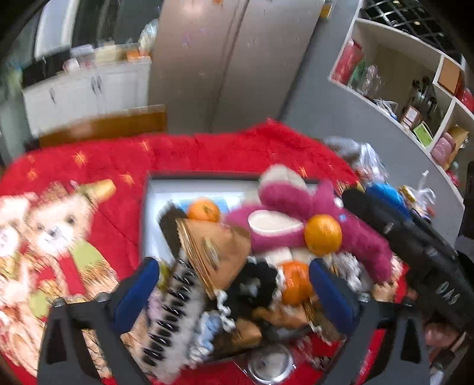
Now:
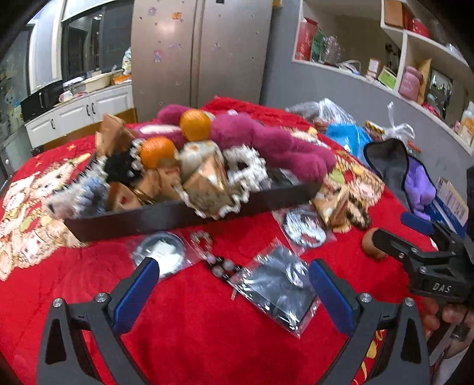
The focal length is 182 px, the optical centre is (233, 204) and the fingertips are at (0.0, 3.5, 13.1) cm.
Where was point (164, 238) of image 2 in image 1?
[275, 349]
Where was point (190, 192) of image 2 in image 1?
[321, 325]
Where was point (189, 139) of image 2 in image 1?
[310, 247]
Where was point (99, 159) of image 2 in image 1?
[218, 292]
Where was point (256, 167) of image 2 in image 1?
[355, 279]
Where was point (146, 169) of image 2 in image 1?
[285, 303]
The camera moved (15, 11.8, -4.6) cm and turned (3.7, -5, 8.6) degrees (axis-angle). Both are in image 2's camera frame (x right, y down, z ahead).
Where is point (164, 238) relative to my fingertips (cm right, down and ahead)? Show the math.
Same point in image 1: (275, 349)
Lens distortion: too large to triangulate
Depth by eye ~ 17.8 cm
Right of the camera ~ -7.2 cm
Down from the camera ~ 3.5 cm
Offset = (right, down, depth) - fingertips = (-7.2, 3.5, 17.8) - (0.0, 3.5, 13.1) = (-7.2, 0.0, 4.7) cm
Is that point where the fingertips would close? no
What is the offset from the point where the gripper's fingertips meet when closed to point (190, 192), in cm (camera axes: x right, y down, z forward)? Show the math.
Same point in image 1: (321, 325)
Lens distortion: too large to triangulate
Depth by eye ~ 15.5 cm
Right of the camera = (x - centre x) * depth / focal length = (190 - 233) * 15.5 / 182 = -3.7 cm
Down from the camera = (y - centre y) * depth / focal length = (192 - 204) * 15.5 / 182 = -1.0 cm
Offset = (right, down, depth) - fingertips = (-3.7, -1.0, 15.5) - (0.0, 3.5, 13.1) = (-3.7, -4.5, 2.4) cm
Is that point where the fingertips would close? no
